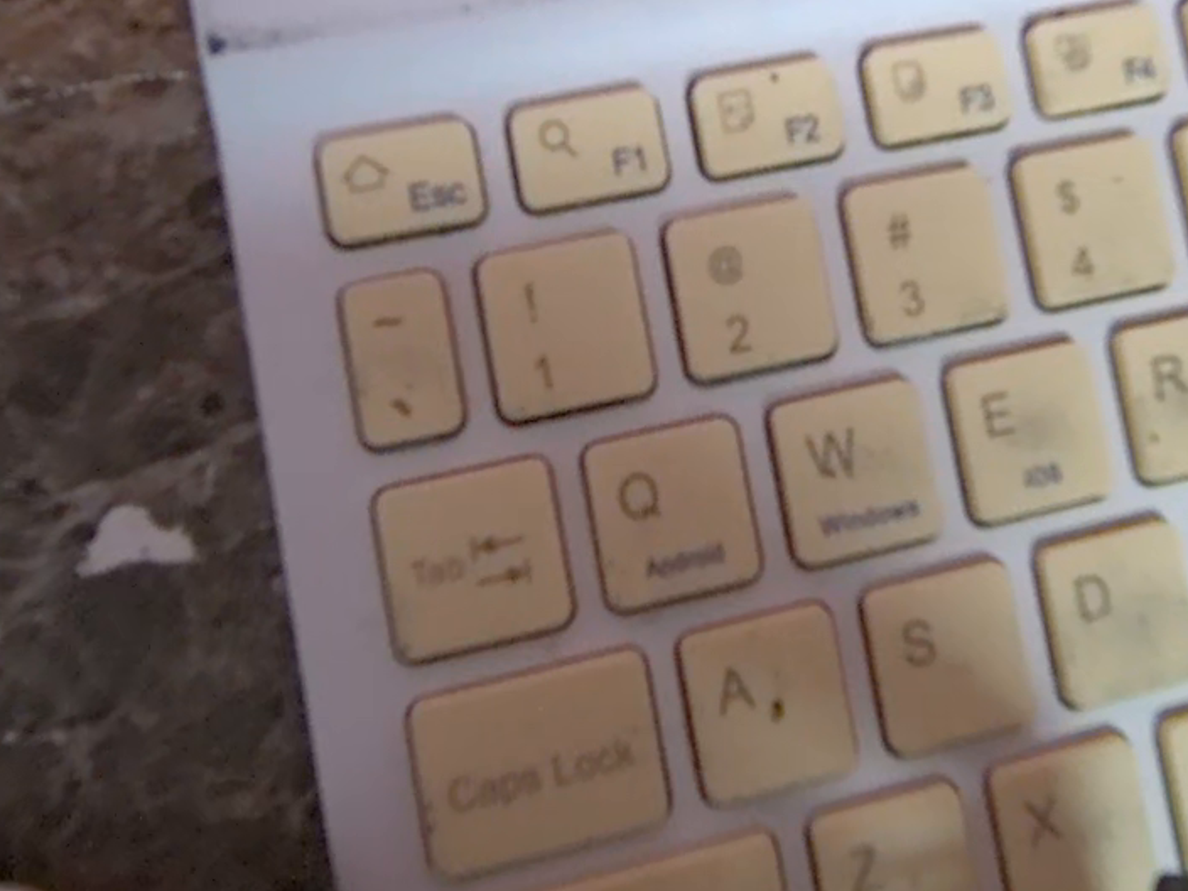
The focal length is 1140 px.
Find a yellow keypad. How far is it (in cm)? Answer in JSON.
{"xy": [1092, 49], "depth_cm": 11.0}
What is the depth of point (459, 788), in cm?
9.5
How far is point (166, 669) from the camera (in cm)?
9.7
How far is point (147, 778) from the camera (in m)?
0.10
